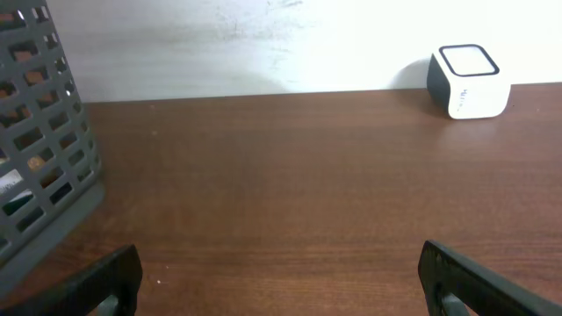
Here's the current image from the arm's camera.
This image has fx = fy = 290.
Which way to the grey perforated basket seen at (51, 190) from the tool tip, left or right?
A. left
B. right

A

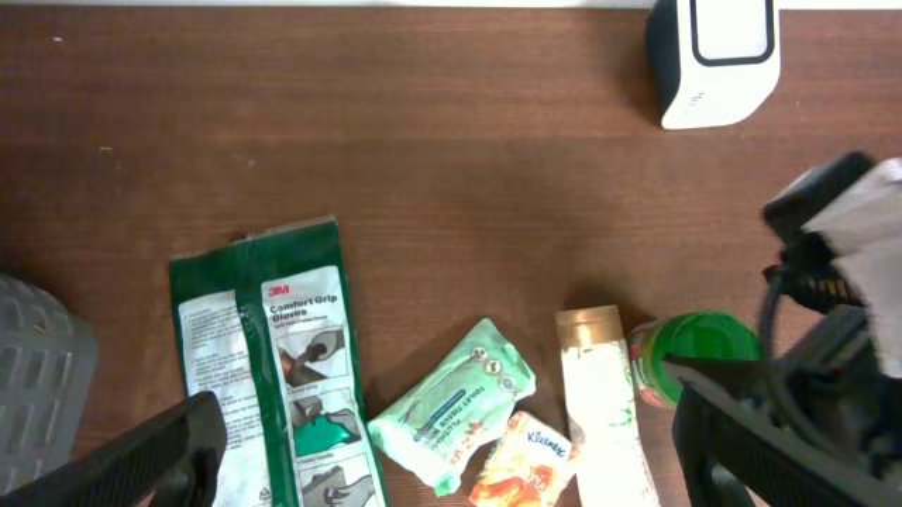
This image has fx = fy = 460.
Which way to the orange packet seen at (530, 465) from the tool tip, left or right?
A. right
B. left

A

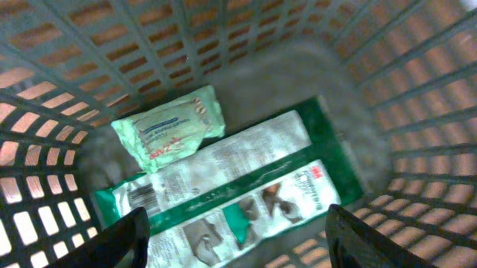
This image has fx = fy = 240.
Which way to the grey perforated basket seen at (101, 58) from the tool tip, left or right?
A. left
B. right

A

